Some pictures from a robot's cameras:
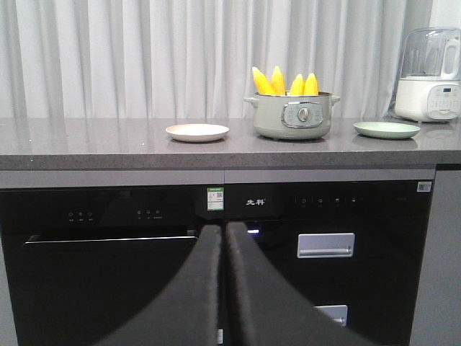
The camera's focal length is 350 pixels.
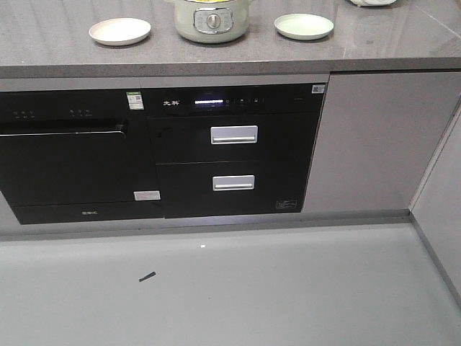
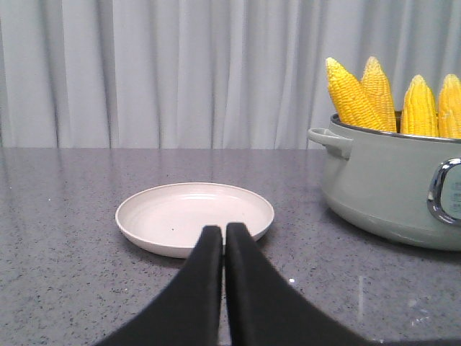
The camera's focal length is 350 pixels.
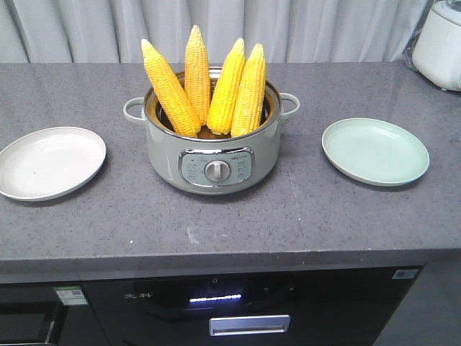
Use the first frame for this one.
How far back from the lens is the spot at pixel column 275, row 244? 100.6 cm.
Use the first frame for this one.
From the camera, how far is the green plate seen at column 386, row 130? 107.2 cm.
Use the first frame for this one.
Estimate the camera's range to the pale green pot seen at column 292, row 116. 99.9 cm.
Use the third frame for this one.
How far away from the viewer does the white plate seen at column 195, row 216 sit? 47.2 cm.
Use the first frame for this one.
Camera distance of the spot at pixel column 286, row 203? 97.7 cm.
